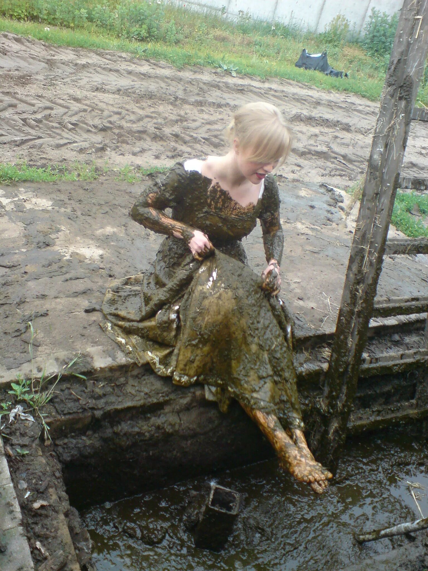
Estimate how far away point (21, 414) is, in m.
2.62
